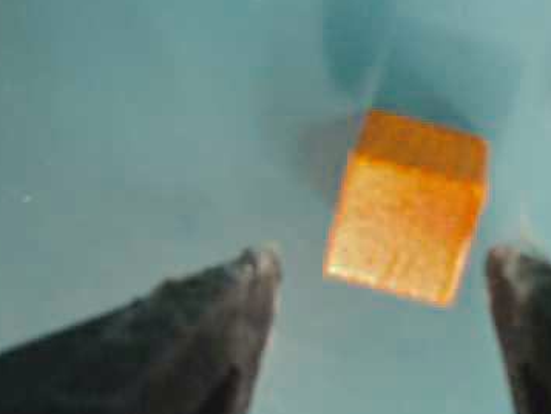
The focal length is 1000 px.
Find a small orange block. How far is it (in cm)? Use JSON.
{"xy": [406, 207], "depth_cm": 18.0}
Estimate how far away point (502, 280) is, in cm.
13.4
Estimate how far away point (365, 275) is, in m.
0.19
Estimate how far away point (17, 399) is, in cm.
8.9
